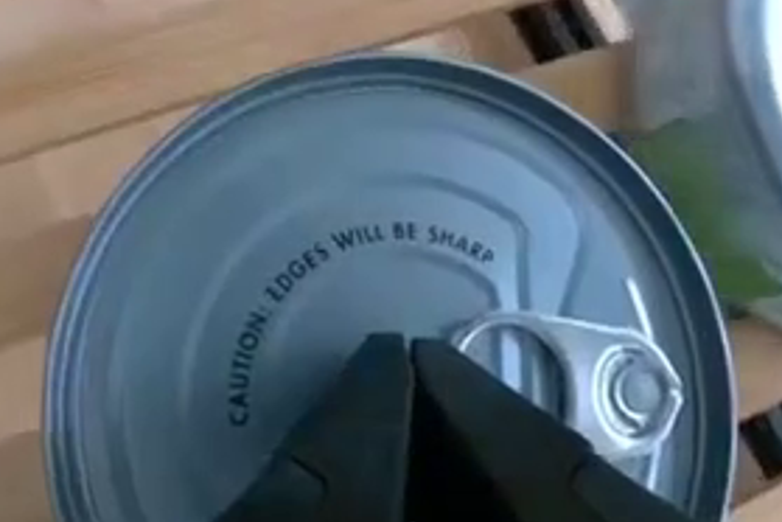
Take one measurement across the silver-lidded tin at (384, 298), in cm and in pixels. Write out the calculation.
True span ≈ 8.3 cm
Edges: (57, 323), (706, 275)
Span in the image = √((706 - 57)² + (323 - 275)²) = 651 px
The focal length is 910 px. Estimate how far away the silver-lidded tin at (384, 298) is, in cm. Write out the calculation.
Distance from the camera = focal length · true span / span in the image = 910 · 8.3 / 651 = 11.6 cm
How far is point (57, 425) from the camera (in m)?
0.103
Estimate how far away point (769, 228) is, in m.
0.139
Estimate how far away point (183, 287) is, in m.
0.109
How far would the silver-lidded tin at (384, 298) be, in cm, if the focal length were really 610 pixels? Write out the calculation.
Distance from the camera = focal length · true span / span in the image = 610 · 8.3 / 651 = 7.8 cm
